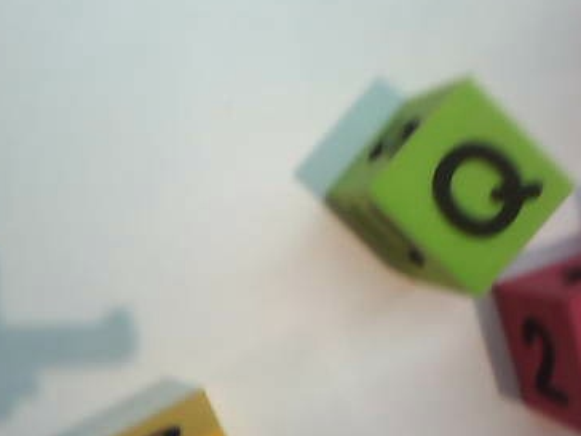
**What's the depth to pixel (x=7, y=160) (millimeters)?**
252 millimetres.

**Find the depth of pixel (x=284, y=408). Use millimeters.**
281 millimetres.

**Estimate the camera's range to pixel (x=123, y=360). Use millimeters.**
266 millimetres.

**What's the distance to pixel (x=185, y=219) from the camera position (millimeters)?**
268 millimetres.

**Could you estimate how far pixel (x=133, y=369) is from the camera (millimeters)?**
267 millimetres.

**Pixel (x=185, y=219) is how far from pixel (x=320, y=358) (millimeters)?**
75 millimetres.

**Distance from camera to pixel (x=356, y=152): does it exceed 500 millimetres?**
No.

**Can you estimate how far pixel (x=133, y=369) is from pixel (x=123, y=360) (millimeters)?**
5 millimetres.

